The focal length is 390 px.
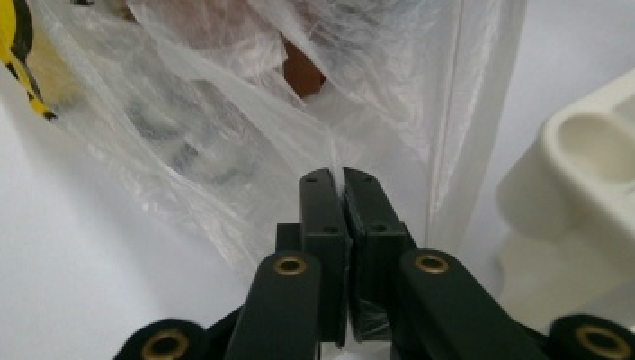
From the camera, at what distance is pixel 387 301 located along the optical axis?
75 millimetres

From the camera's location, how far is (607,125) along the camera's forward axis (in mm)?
78

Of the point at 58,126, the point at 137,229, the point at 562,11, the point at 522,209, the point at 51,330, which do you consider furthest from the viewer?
the point at 562,11

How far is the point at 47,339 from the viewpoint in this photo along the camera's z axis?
0.127 meters

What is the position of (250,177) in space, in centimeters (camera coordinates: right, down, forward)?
(-2.5, -0.1, 14.8)

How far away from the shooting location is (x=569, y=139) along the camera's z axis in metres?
0.077

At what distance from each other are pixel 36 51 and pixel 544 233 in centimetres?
18.0

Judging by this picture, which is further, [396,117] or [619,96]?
[396,117]

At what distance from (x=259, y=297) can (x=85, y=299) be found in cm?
10.6

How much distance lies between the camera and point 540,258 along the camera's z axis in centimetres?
8.8

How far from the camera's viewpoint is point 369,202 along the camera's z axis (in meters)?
0.083

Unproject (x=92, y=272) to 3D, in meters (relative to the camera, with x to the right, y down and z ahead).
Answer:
(-0.082, 0.034, 0.139)

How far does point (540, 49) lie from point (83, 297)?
0.240 m

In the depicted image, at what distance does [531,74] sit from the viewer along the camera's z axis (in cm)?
19.9

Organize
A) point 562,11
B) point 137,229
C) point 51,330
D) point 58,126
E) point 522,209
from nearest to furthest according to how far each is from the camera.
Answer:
point 522,209 < point 51,330 < point 137,229 < point 58,126 < point 562,11

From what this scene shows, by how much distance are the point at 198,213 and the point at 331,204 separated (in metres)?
0.075

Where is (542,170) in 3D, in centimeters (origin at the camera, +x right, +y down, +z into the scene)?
(4.3, -0.2, 7.7)

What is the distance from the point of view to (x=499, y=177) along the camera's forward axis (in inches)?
6.63

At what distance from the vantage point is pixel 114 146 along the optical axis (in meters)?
0.161

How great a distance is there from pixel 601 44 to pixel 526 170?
184 mm

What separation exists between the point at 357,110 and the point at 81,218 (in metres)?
0.121

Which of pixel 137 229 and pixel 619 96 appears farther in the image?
pixel 137 229

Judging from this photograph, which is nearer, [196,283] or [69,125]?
[196,283]
